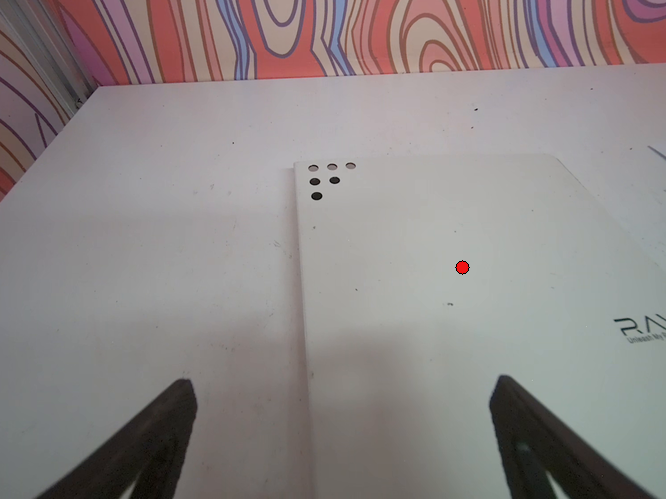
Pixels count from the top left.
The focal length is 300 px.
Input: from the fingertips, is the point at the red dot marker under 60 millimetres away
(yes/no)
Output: no
